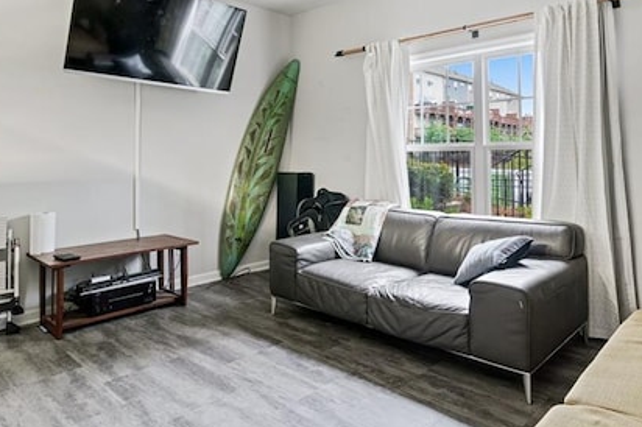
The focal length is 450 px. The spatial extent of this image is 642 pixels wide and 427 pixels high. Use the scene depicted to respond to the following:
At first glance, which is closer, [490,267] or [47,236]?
[490,267]

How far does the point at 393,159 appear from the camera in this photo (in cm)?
386

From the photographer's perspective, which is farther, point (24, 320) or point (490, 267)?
point (24, 320)

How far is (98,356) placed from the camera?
9.84 ft

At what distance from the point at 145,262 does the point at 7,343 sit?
1101mm

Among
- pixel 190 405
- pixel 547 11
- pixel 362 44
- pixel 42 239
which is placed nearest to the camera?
pixel 190 405

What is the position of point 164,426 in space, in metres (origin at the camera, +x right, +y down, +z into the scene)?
(-0.67, 0.92, 2.20)

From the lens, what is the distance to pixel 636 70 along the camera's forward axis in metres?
2.55

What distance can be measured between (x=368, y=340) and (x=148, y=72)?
2.67 meters

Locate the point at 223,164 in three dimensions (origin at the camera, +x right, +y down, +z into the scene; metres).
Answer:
(-0.94, -0.50, 4.59)

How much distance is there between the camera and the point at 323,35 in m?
4.57

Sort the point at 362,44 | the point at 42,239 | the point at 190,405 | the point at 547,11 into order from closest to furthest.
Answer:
the point at 190,405 < the point at 547,11 < the point at 42,239 < the point at 362,44

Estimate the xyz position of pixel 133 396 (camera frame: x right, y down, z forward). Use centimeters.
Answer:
(-91, 89, 248)

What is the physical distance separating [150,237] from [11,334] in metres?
1.12

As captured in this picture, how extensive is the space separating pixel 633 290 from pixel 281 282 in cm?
234

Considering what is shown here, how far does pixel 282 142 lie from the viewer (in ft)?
16.1

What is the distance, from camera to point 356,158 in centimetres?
434

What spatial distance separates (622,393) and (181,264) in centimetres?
322

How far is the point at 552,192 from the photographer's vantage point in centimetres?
289

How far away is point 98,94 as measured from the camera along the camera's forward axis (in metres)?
3.80

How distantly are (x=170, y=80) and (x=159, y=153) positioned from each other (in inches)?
26.7

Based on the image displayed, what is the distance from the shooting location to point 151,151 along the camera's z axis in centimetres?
413
